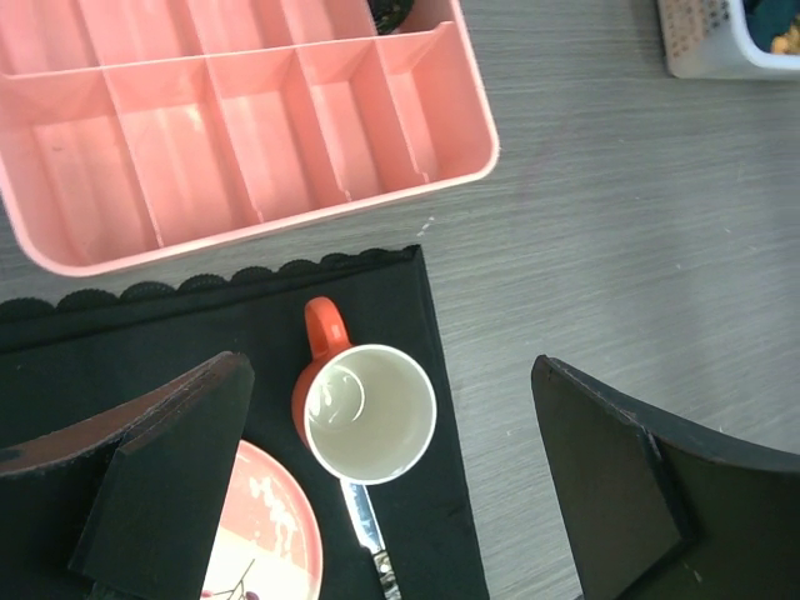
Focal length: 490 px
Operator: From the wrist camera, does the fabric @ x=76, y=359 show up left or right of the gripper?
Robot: left
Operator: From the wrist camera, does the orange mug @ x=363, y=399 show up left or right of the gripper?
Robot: left
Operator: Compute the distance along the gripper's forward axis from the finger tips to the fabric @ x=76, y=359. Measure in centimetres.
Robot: 9.8 cm
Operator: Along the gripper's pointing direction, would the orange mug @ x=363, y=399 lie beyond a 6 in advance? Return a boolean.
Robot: false
